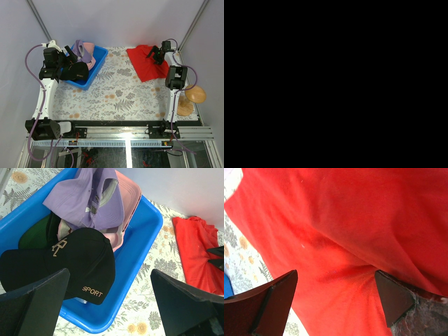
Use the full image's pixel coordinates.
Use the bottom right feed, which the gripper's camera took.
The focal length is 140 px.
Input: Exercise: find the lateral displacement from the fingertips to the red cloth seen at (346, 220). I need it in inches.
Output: 0.4 in to the right
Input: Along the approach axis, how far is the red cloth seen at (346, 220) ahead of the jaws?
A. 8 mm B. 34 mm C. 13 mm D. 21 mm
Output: B
